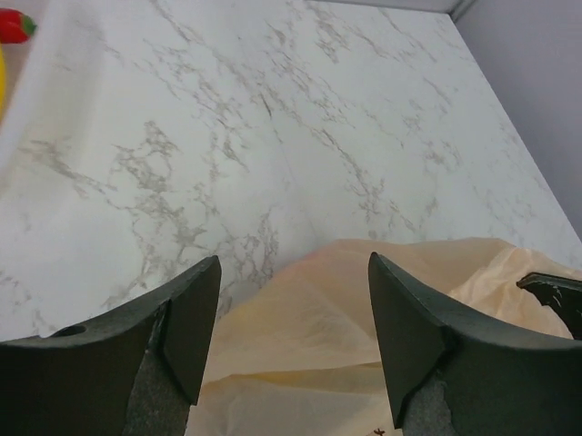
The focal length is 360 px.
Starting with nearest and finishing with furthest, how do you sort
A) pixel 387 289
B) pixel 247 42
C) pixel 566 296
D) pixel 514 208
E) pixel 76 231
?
pixel 387 289 < pixel 566 296 < pixel 76 231 < pixel 247 42 < pixel 514 208

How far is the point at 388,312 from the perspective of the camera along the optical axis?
113mm

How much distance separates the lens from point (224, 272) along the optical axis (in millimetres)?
378

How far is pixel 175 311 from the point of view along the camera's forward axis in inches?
3.93

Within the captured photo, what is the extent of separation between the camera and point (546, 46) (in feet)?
2.18

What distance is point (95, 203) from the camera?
1.164 feet

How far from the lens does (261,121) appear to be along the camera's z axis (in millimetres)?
471

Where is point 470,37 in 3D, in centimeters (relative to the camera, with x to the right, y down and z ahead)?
(38.7, -40.4, 78.3)

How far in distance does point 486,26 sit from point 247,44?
55.5 cm

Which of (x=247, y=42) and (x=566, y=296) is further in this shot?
(x=247, y=42)

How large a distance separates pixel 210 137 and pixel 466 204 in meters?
0.40

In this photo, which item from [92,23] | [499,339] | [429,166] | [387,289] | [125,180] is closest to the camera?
[499,339]

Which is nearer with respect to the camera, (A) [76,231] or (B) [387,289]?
(B) [387,289]

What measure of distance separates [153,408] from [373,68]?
2.035 ft

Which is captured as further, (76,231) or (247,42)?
(247,42)

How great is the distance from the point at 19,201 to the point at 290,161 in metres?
0.29

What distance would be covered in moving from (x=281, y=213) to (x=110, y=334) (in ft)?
1.18

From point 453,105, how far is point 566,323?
0.55m

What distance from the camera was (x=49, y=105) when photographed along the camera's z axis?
1.224ft

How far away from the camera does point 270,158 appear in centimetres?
45.4

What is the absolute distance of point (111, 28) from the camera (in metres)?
0.44

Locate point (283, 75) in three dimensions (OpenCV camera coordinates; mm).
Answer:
(-19, -209, 516)

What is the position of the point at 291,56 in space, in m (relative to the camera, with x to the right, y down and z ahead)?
(-0.007, -0.247, 0.537)
